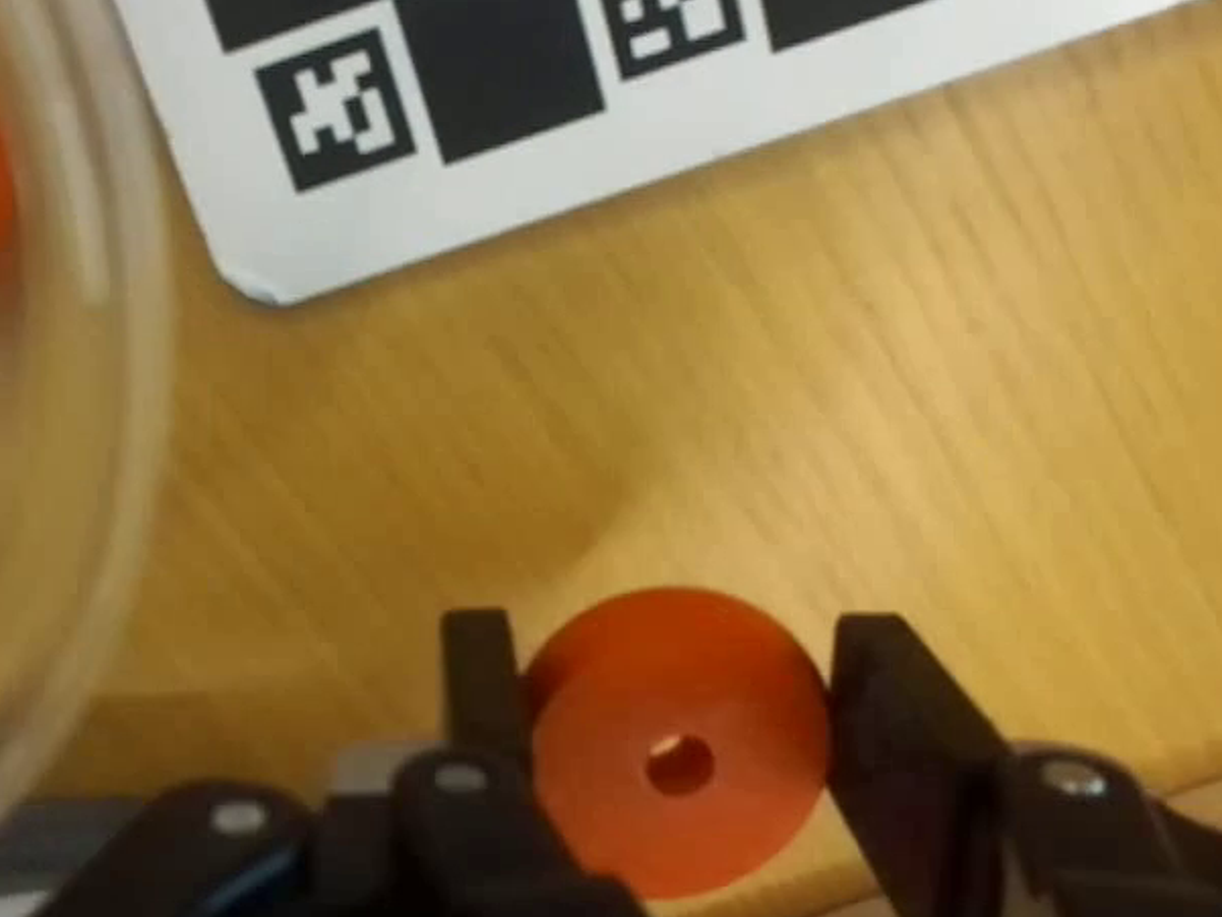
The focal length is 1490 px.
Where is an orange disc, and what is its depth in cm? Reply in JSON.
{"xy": [678, 696], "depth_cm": 16.3}
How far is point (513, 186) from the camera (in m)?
0.179
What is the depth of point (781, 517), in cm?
20.8
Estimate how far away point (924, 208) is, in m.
0.194
